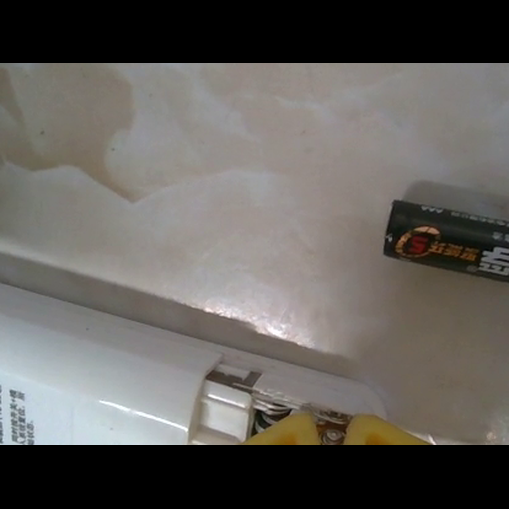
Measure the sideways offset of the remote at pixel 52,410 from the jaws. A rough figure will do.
0.06m left
